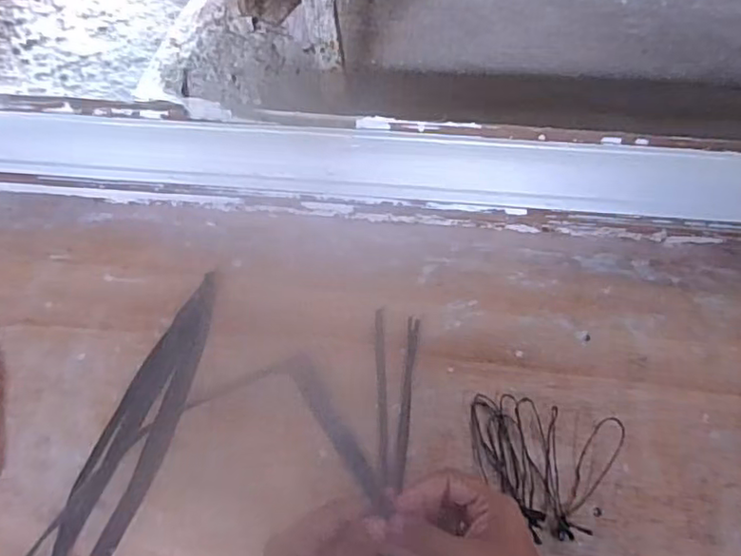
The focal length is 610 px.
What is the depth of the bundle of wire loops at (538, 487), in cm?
55.9
